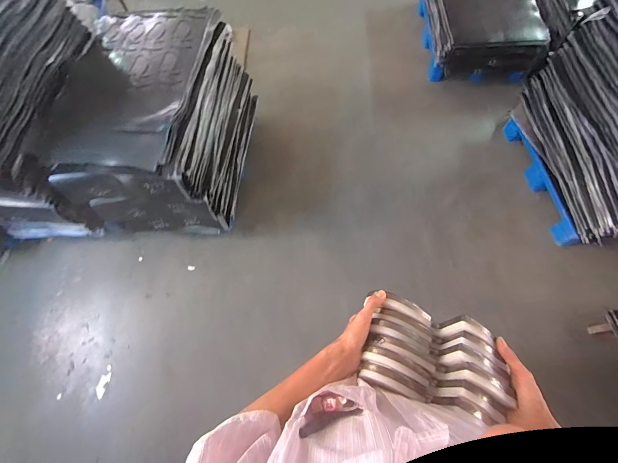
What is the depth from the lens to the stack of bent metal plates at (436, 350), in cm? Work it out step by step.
Edge pixels: (363, 346), (516, 403)
Real span across the view ≈ 26.4 cm
Apparent span = √((516 - 363)² + (403 - 346)²) = 163 px
Focal length ≈ 310 px
Depth = focal length · real span / apparent span = 310 · 26.4 / 163 = 50.2 cm
